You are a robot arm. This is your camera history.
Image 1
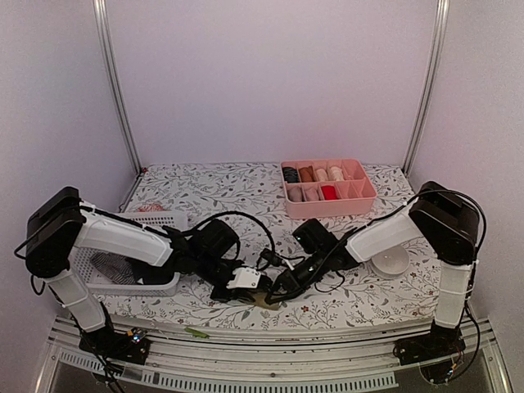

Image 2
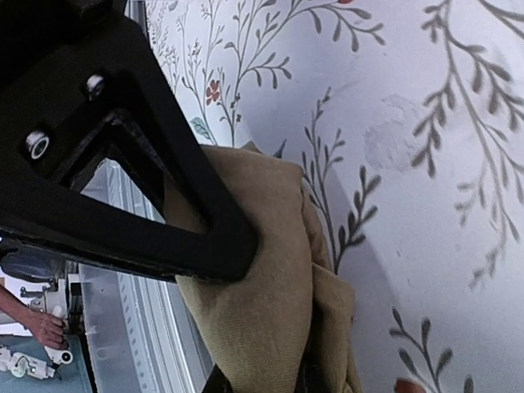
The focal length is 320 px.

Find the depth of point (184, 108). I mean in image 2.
20.1 cm

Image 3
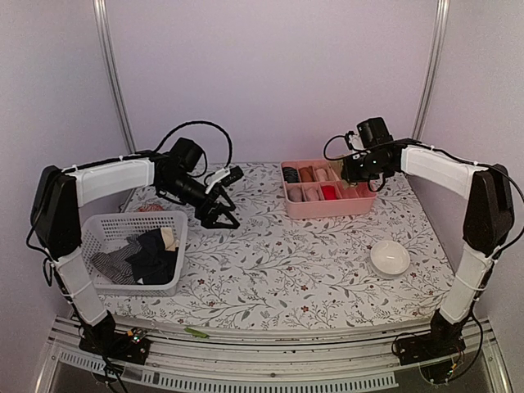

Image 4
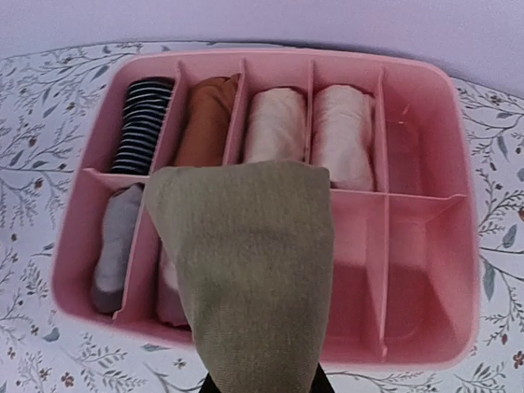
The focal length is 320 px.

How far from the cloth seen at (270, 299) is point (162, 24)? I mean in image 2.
28.8 cm

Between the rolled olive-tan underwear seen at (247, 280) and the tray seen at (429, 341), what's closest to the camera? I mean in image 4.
The rolled olive-tan underwear

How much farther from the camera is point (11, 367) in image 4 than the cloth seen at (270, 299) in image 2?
17.6 cm

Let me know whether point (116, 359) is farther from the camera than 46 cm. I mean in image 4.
Nope

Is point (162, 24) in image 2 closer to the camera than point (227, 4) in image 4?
Yep

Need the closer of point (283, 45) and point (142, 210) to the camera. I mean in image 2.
Point (283, 45)

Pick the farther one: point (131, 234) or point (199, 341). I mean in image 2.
Point (199, 341)

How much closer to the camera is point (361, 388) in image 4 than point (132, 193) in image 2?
5.6 cm

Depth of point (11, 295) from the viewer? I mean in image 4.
28.3 cm

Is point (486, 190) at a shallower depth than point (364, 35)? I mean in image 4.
Yep

